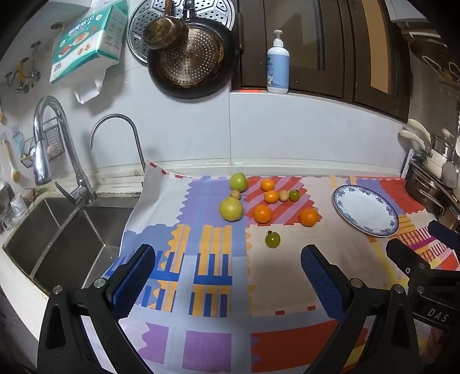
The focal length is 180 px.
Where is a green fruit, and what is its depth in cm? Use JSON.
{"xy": [230, 208], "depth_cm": 34.4}
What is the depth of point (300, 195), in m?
0.43
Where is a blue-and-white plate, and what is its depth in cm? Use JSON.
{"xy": [363, 208], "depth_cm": 36.9}
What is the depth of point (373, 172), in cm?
46.5
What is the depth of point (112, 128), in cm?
43.0
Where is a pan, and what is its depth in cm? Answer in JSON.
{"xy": [194, 70], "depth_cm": 31.8}
